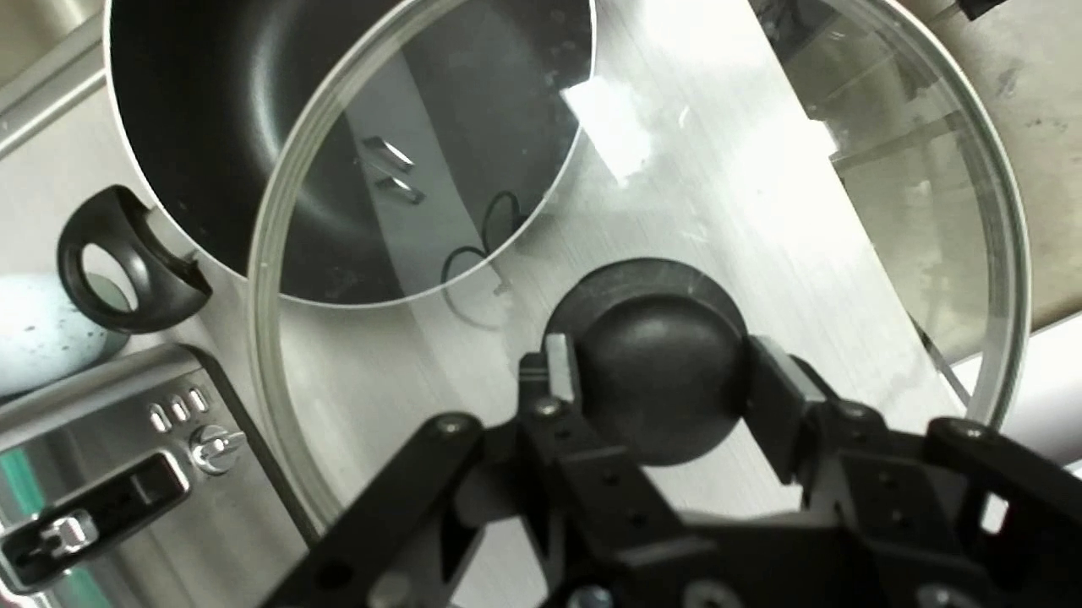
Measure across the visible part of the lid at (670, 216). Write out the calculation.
Actual span ≈ 23.8 cm
Edge pixels: (252, 281), (1008, 165)
Apparent span = √((1008 - 252)² + (281 - 165)²) = 765 px
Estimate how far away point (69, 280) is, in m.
0.326
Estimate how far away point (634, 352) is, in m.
0.155
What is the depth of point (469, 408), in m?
0.429
